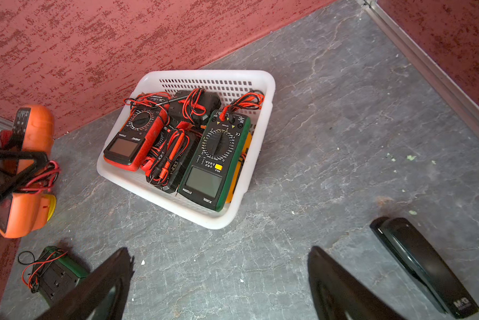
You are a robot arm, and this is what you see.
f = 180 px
Q: Would you say the black stapler located at x=398, y=235 or the basket located at x=231, y=84 is closer to the gripper's fingertips?
A: the black stapler
Q: farther from the fingertips — the red multimeter located at x=126, y=150 or the green multimeter located at x=209, y=173?
A: the red multimeter
